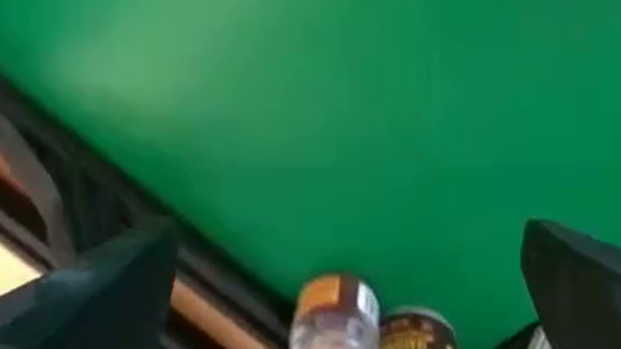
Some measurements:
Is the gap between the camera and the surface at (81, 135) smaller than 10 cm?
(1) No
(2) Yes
(1) No
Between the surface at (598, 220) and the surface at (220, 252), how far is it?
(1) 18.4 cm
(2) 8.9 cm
(1) 18.4 cm
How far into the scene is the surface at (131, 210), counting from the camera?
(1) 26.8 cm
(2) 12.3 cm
(1) 26.8 cm
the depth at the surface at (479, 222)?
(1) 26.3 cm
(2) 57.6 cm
(1) 26.3 cm
